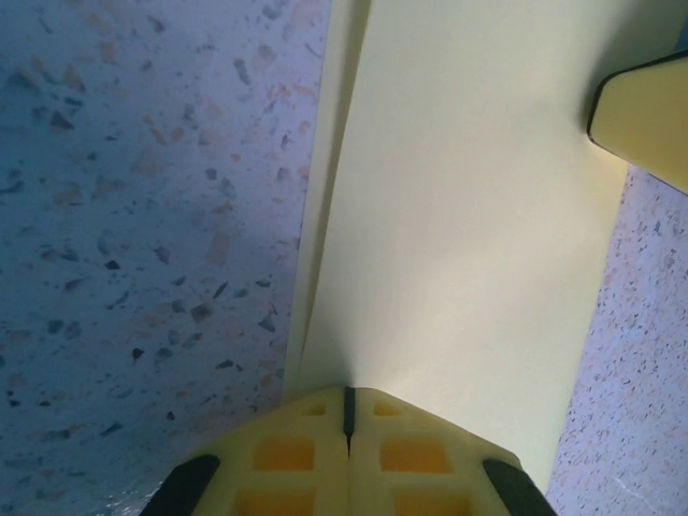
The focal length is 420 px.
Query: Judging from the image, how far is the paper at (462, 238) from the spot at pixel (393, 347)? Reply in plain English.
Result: The distance from the paper at (462, 238) to the spot at pixel (393, 347) is 1.2 inches.
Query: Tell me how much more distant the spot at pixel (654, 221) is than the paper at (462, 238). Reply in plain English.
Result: The extra depth of the spot at pixel (654, 221) over the paper at (462, 238) is 1.7 inches.
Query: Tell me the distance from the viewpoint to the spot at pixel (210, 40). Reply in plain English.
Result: Seen from the camera, the spot at pixel (210, 40) lies at a depth of 2.3 inches.
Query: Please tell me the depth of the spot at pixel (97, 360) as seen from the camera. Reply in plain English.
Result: The spot at pixel (97, 360) has a depth from the camera of 2.6 inches.
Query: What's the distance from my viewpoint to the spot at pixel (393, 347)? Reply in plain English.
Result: In camera coordinates, the spot at pixel (393, 347) has a depth of 3.8 inches.
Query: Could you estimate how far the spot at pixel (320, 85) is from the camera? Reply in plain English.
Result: Seen from the camera, the spot at pixel (320, 85) lies at a depth of 2.7 inches.
